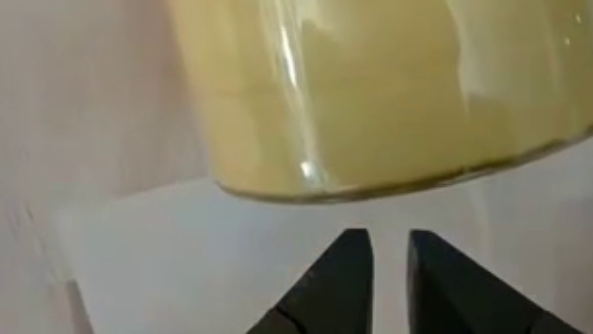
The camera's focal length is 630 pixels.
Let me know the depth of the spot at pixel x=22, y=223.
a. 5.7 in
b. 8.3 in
b. 8.3 in
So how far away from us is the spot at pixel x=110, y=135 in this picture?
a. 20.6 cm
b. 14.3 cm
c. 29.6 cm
a. 20.6 cm
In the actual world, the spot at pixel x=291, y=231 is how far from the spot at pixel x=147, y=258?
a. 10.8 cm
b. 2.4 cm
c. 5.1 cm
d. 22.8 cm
c. 5.1 cm
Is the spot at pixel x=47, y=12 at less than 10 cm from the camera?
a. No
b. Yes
a. No
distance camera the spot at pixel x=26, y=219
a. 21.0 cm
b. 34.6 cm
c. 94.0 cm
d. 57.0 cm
a. 21.0 cm
